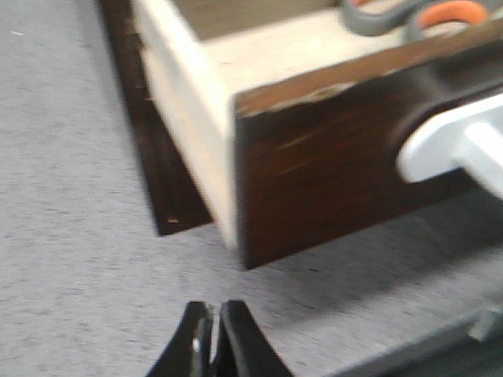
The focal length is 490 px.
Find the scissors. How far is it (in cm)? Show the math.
Pixel: (467, 2)
Edge pixels: (342, 11), (492, 11)
Span in the image = 492 - 342 = 150 px
Physical span ≈ 7.9 cm
Depth = focal length · physical span / span in the image = 490 · 7.9 / 150 = 25.8 cm
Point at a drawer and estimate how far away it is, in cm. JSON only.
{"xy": [290, 113], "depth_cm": 12.7}
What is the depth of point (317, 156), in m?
0.14
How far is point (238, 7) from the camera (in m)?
0.28
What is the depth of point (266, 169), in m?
0.14
